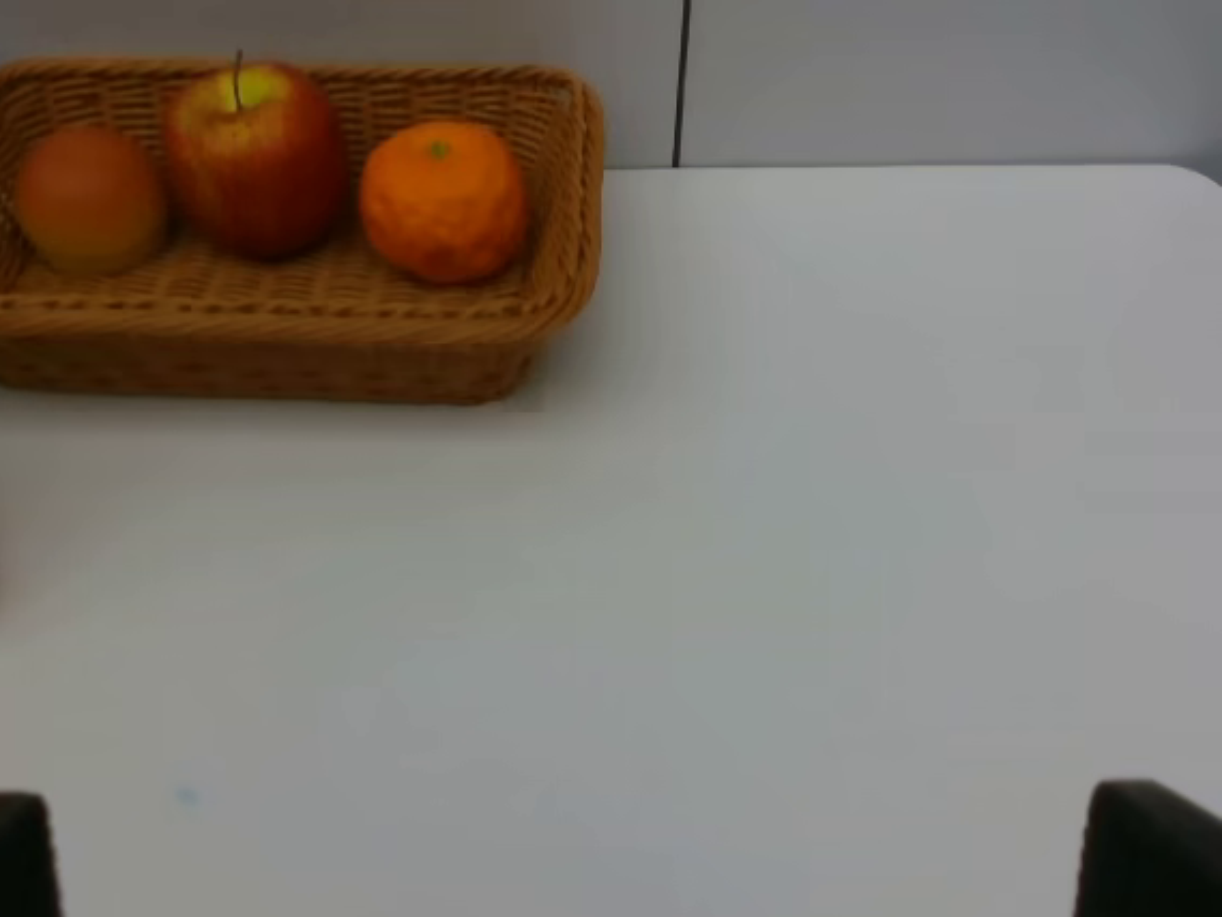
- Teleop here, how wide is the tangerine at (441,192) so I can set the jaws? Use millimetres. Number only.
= 74
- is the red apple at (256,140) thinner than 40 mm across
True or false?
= False.
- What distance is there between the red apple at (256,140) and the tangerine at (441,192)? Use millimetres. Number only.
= 83
